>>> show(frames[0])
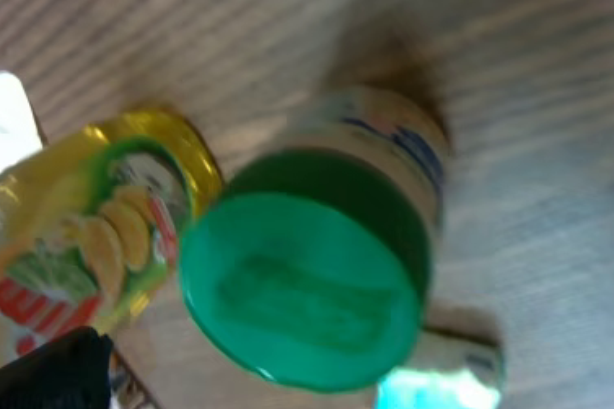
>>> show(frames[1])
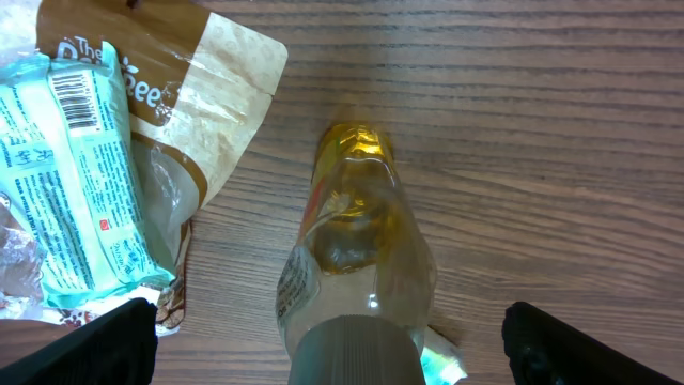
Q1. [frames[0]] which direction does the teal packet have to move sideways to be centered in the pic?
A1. left

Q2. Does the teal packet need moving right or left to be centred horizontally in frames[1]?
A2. right

